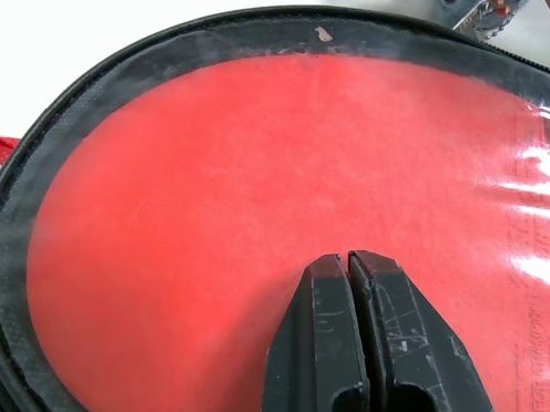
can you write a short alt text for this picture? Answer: a black robot gripper in front of a big, shiny red rounded surface with a dark border.
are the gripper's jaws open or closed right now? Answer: closed, or very nearly
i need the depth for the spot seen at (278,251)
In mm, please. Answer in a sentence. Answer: The range from the camera to the spot seen at (278,251) is 111mm.
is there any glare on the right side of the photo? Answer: yes, some bright reflections
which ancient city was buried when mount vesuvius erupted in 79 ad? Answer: pompeii was buried by the eruption, along with nearby herculaneum.
